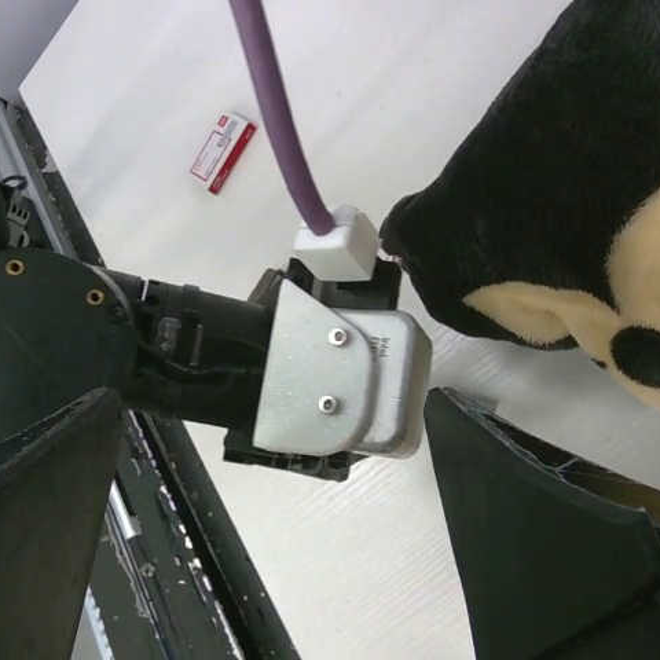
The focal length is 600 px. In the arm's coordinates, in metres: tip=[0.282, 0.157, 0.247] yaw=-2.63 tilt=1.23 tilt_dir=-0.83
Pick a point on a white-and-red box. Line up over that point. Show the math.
White-and-red box: pixel (234, 131)
Where the gripper would land: (321, 411)
Offset right in the picture: about -0.190 m
Offset up in the picture: about 0.281 m
Picture right, in the arm's axes = (cos(yaw), sin(yaw)) = (cos(-2.63), sin(-2.63)) = (-0.872, -0.490)
Picture up, in the arm's axes = (-sin(yaw), cos(yaw)) = (0.490, -0.872)
Move = offset right * picture right + offset up * picture up = -0.190 * (-0.872, -0.490) + 0.281 * (0.490, -0.872) = (0.303, -0.152) m
Goal = tip + move = (0.282, 0.157) + (0.303, -0.152) = (0.585, 0.005) m
Distance to move = sqrt(0.303^2 + (-0.152)^2) = 0.339 m
Already lined up (within 0.02 m)? 0.339 >= 0.02, so no
